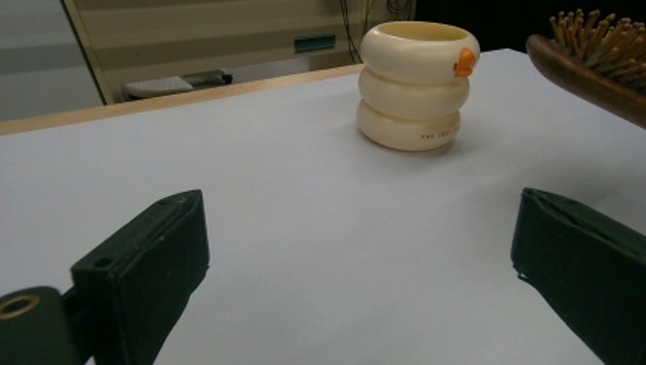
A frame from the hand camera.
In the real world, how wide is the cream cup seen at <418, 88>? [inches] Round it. The cream cup seen at <418, 88>: about 4 in.
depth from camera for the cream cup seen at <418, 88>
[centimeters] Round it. I'd estimate 28 cm.
